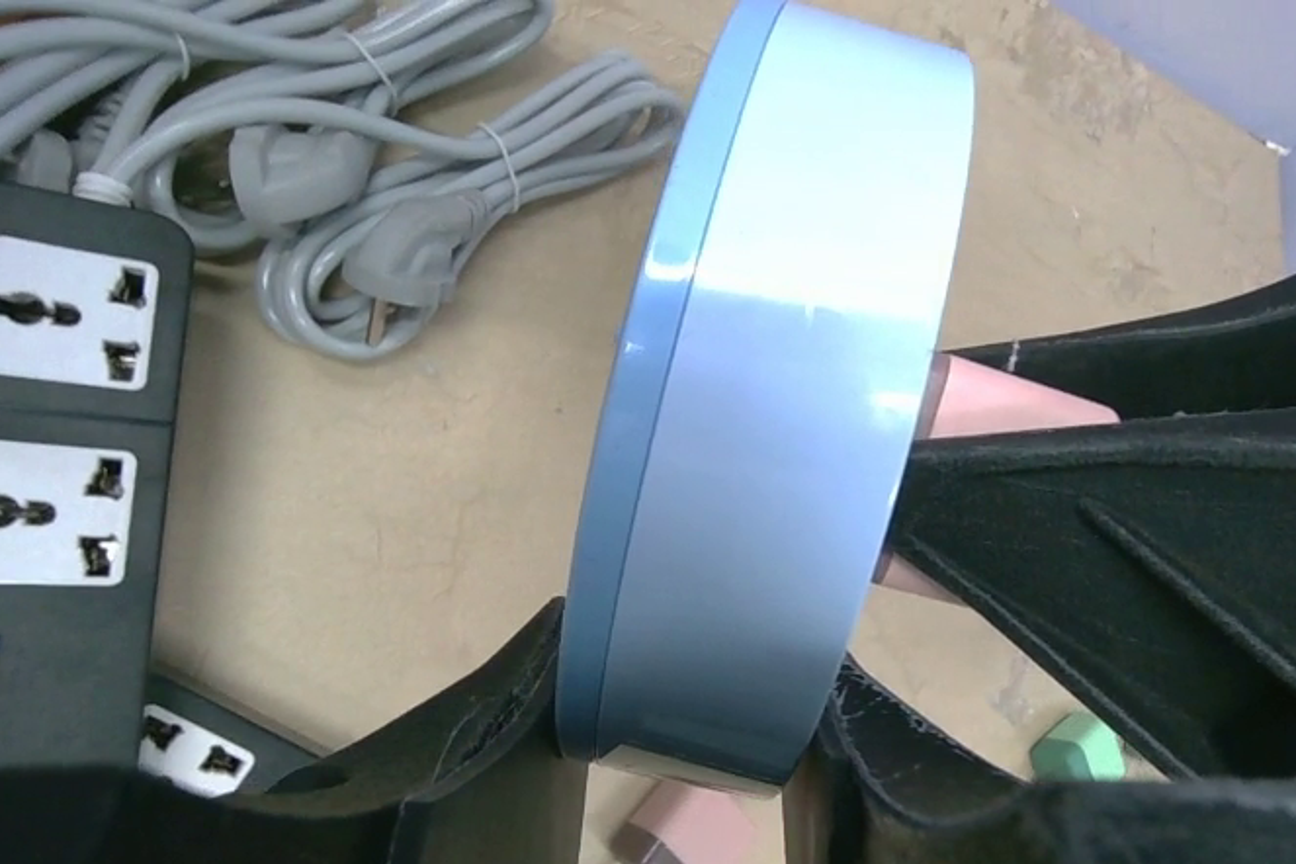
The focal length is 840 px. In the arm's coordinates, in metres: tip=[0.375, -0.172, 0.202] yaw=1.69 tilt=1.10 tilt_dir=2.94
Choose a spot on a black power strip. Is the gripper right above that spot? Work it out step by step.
Black power strip: at (38, 499)
Where the gripper would land: (435, 621)
Offset right in the picture ≈ -0.109 m
Offset up in the picture ≈ 0.028 m
Picture right, in the arm's axes = (cos(yaw), sin(yaw)) = (cos(1.69), sin(1.69)) = (-0.119, 0.993)
Picture up, in the arm's axes = (-sin(yaw), cos(yaw)) = (-0.993, -0.119)
Move = offset right × picture right + offset up × picture up = -0.109 × (-0.119, 0.993) + 0.028 × (-0.993, -0.119) = (-0.015, -0.112) m
New position = tip + move = (0.375, -0.172) + (-0.015, -0.112) = (0.360, -0.284) m
Distance to move = √((-0.015)² + (-0.112)²) = 0.113 m
Lined up (within 0.02 m)? 0.113 ≥ 0.02, so no
